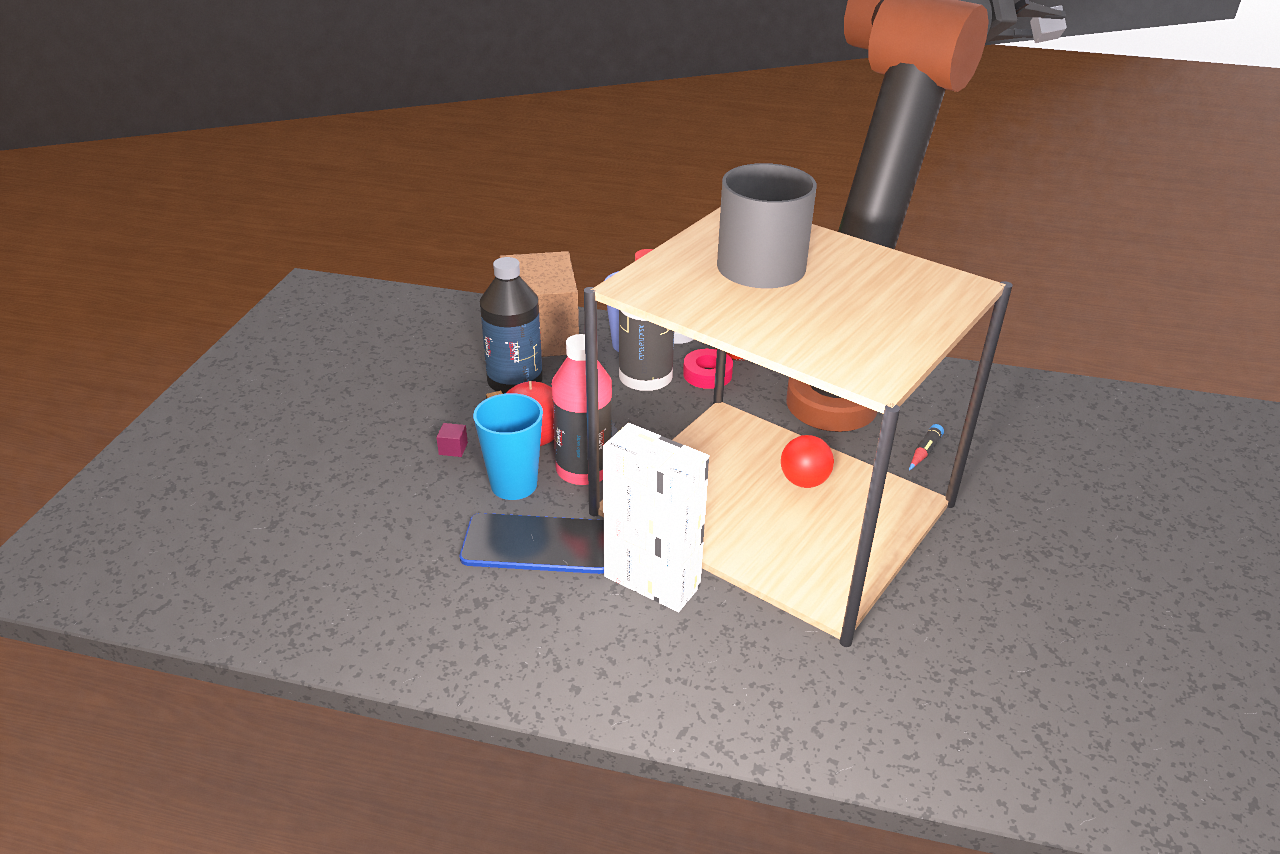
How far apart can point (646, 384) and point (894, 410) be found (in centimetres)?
51.5

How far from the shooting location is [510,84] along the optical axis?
442.6cm

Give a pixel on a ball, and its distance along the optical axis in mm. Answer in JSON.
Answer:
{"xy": [807, 461], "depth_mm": 1084}

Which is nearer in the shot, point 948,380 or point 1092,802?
point 1092,802

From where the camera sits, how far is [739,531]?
1064 mm

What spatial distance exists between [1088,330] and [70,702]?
2.70 meters

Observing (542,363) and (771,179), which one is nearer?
(771,179)

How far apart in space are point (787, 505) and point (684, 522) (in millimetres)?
215

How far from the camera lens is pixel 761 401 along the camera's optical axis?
1.26 meters

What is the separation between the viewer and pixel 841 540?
1056mm

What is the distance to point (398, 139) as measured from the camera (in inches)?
159.73

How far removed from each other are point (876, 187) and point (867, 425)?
0.29 meters

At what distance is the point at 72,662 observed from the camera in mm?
1982

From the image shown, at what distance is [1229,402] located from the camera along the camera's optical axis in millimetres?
1272

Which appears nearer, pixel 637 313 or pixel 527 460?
pixel 637 313

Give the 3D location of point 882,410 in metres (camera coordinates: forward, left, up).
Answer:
(0.802, -0.188, 0.013)

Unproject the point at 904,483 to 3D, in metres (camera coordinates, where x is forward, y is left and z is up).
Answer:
(1.128, -0.289, -0.062)

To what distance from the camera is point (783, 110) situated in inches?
171.64

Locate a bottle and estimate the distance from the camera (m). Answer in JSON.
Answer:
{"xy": [510, 328], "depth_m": 1.208}
